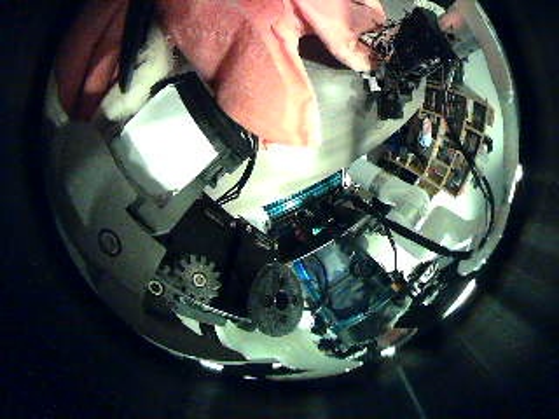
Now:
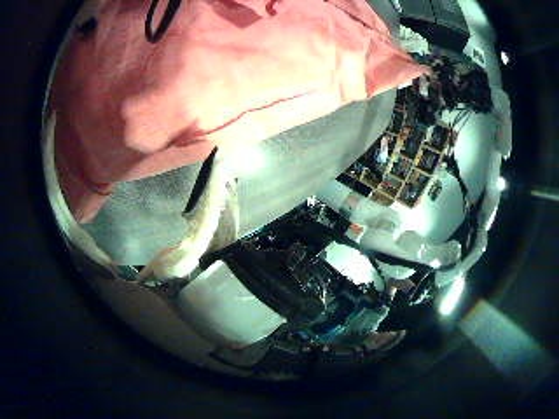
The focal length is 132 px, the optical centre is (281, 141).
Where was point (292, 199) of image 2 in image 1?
[318, 171]
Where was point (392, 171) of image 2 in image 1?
[437, 157]
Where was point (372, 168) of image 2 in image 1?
[417, 152]
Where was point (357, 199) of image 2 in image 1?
[385, 178]
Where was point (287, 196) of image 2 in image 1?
[313, 167]
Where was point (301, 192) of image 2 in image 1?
[326, 165]
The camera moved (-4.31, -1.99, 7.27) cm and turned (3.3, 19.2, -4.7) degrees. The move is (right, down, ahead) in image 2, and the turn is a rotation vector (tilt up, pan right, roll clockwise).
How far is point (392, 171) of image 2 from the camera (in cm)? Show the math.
Match in image 1: (437, 157)
Lens distortion: too large to triangulate
Depth by eye: about 182.5 cm
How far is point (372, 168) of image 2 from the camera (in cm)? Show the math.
Match in image 1: (417, 152)
Lens distortion: too large to triangulate
Depth by eye: about 147.9 cm
